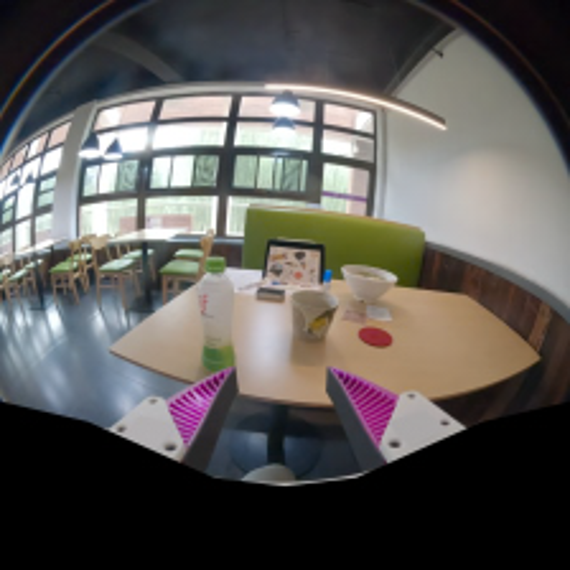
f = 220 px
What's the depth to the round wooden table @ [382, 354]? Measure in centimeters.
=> 41.6 cm
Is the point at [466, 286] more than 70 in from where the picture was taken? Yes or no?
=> no
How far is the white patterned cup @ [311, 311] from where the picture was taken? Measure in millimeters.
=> 434 mm
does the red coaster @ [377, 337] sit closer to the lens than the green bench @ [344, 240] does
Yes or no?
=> yes
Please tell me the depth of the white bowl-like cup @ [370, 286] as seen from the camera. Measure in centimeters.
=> 64.9 cm
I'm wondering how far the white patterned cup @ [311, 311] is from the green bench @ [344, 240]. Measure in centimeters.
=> 106.6 cm
